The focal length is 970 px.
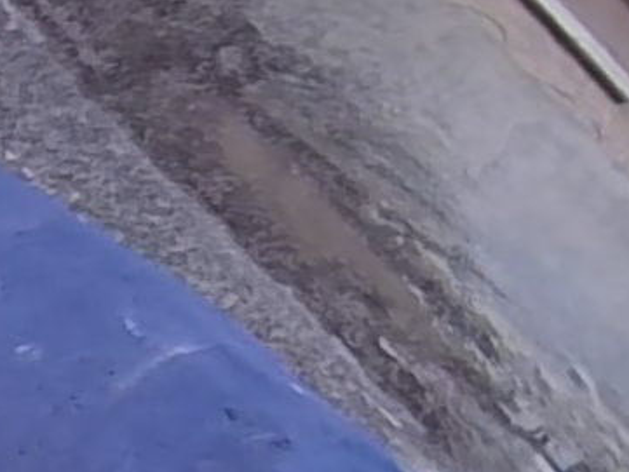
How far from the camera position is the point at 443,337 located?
1.484ft

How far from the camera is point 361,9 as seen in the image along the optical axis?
44.2 cm

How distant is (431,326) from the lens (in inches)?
17.76

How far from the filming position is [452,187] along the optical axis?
0.448m

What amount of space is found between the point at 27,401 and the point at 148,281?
39 mm

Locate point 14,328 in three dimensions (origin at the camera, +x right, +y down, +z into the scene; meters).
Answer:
(-0.060, 0.018, 0.185)

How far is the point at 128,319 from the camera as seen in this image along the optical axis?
19.1 cm

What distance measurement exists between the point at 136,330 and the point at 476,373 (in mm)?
289

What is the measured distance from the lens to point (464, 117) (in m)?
0.448

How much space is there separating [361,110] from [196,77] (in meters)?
0.074

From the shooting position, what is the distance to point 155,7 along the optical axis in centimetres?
42.0

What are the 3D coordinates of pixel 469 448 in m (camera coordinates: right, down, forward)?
(0.067, 0.096, 0.456)

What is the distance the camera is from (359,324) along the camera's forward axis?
445 mm

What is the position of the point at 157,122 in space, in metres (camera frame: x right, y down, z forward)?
(-0.070, -0.049, 0.421)

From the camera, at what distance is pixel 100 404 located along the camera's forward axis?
17.6 cm

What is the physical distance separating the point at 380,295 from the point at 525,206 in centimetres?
7.6
